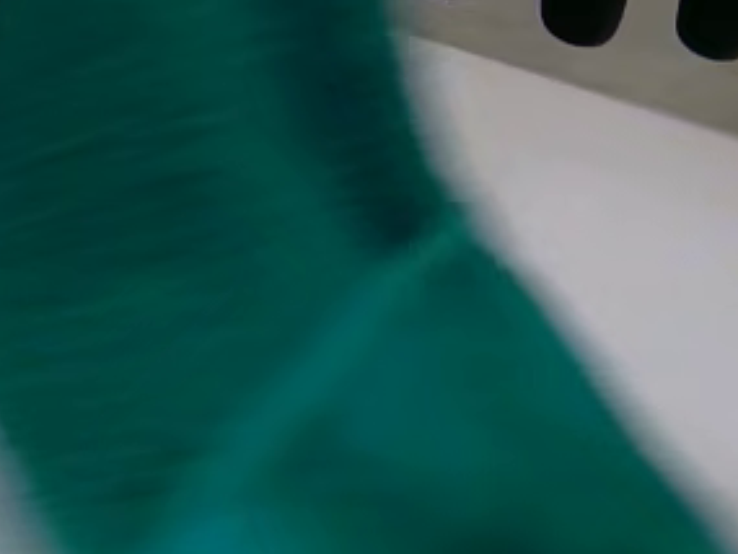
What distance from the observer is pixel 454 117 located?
0.70 m

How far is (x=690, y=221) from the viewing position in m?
0.57

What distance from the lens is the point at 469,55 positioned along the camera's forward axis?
0.85m

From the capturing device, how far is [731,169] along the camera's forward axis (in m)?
0.67

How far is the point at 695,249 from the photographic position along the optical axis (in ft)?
1.75

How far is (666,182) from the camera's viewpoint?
2.075 ft

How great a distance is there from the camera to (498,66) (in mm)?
827
